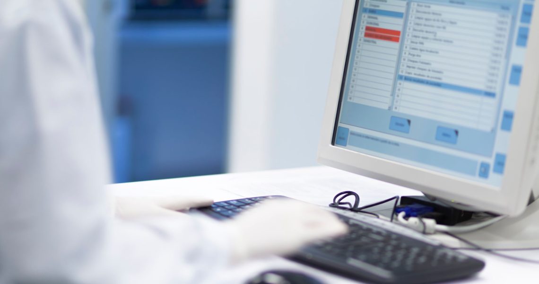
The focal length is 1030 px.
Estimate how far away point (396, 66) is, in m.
1.71
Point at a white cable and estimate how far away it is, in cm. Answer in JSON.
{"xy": [435, 227], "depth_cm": 162.4}
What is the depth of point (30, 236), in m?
1.21
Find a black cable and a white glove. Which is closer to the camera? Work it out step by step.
Black cable: pixel (357, 202), depth ≈ 177.7 cm
White glove: pixel (281, 229), depth ≈ 138.6 cm
Comparison: 138.6 < 177.7
Answer: white glove
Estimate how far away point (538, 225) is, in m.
1.62
